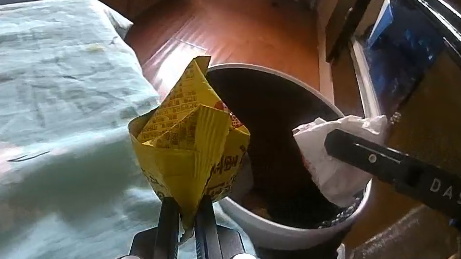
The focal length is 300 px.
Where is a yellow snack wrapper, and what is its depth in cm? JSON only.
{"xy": [191, 144], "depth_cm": 10.4}
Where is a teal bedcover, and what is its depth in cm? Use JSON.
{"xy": [14, 185], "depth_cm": 13.9}
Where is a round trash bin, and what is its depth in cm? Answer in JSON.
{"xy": [281, 107], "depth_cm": 34.6}
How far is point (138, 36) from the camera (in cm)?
119.2
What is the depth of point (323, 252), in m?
0.22
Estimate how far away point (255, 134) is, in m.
0.38
